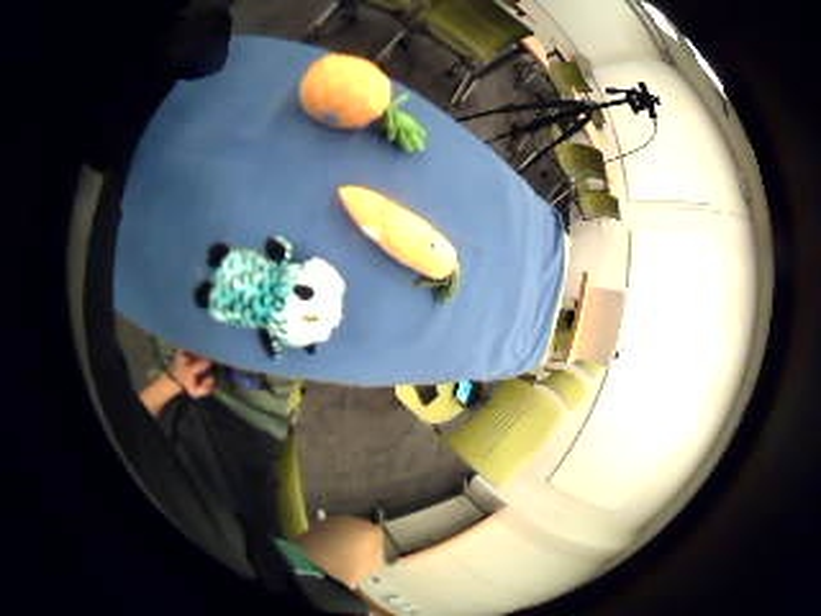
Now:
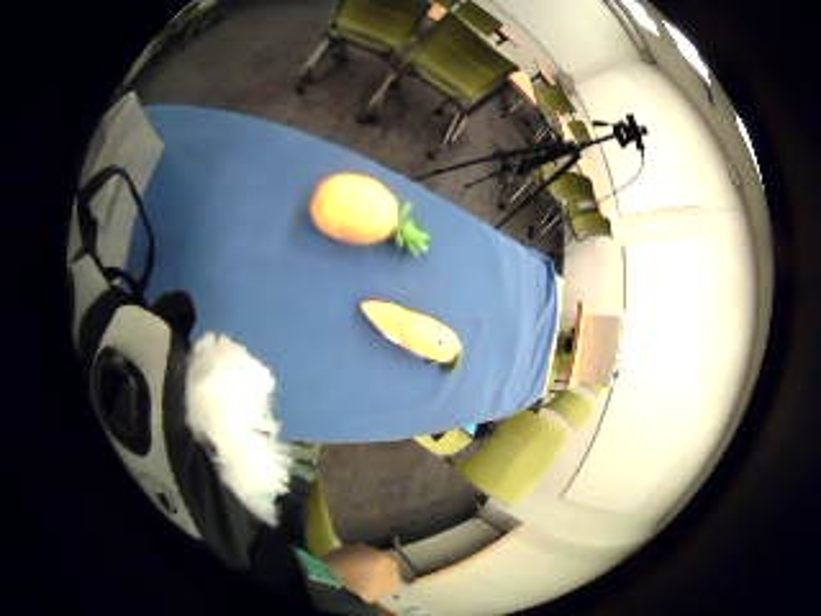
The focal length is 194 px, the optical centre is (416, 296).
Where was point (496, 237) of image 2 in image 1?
[501, 166]
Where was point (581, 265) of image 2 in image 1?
[585, 245]
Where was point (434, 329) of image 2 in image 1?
[426, 231]
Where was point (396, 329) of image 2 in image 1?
[377, 220]
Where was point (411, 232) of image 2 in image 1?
[404, 119]
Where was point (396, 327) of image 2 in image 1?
[377, 217]
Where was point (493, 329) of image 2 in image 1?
[496, 264]
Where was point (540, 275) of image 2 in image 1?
[548, 221]
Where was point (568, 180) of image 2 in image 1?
[578, 152]
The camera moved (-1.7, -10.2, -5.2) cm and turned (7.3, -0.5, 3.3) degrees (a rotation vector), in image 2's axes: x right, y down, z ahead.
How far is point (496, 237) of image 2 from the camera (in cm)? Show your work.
In image 1: (501, 166)
Lens distortion: too large to triangulate
Depth ≈ 42.6 cm
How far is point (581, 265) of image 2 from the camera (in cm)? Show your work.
In image 1: (585, 245)
Lens distortion: too large to triangulate
Depth ≈ 200.5 cm
